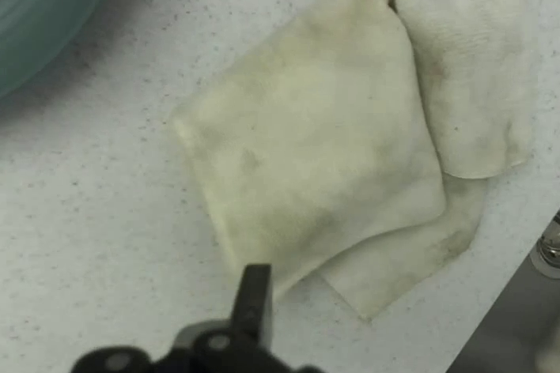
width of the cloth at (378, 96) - 182 mm.
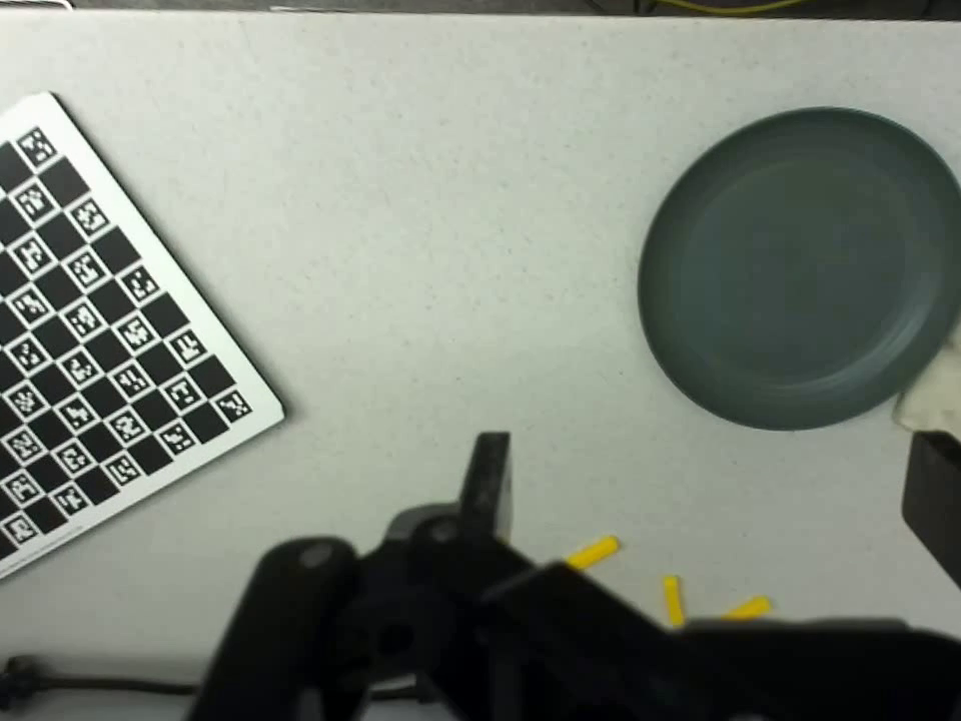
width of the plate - 257 mm.
